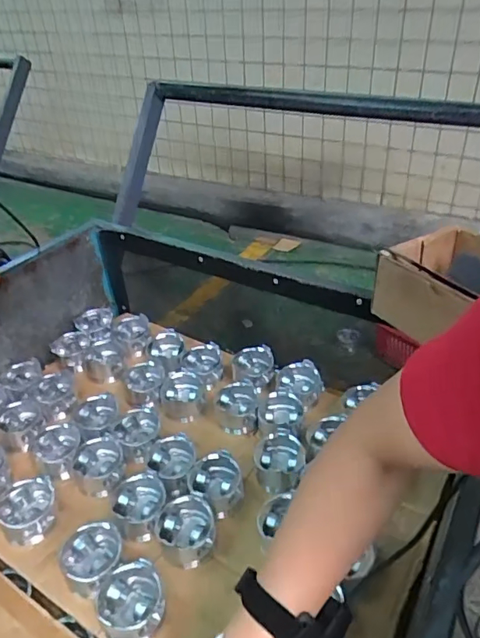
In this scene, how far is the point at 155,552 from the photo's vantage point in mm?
630

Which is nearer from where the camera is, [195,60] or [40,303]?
[40,303]

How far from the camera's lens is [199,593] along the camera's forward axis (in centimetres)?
59.7

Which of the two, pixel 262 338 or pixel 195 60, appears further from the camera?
pixel 195 60

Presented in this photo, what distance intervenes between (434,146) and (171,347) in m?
1.783

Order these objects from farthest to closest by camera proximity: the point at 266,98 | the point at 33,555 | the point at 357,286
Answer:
the point at 357,286 → the point at 266,98 → the point at 33,555

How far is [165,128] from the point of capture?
8.372 ft

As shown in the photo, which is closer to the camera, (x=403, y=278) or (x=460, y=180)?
(x=403, y=278)

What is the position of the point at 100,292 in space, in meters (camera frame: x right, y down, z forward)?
(-0.284, -0.055, 1.022)

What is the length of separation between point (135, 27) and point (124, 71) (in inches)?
8.84

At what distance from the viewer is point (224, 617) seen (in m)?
0.577

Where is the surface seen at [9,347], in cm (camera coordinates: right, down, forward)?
(-39.9, 4.9, 86.7)

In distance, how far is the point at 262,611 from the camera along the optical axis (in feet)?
1.262

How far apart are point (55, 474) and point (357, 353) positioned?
1.103 metres

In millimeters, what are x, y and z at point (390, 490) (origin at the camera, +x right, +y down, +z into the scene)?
(115, 132, 383)

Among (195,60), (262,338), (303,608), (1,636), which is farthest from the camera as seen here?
(195,60)

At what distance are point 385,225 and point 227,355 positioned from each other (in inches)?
56.11

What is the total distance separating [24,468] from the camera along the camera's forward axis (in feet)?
2.473

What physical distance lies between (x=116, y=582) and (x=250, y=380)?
1.181 feet

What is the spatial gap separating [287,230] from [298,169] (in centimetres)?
31.8

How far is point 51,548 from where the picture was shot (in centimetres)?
64.5

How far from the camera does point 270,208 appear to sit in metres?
2.453

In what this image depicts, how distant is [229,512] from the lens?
0.664m
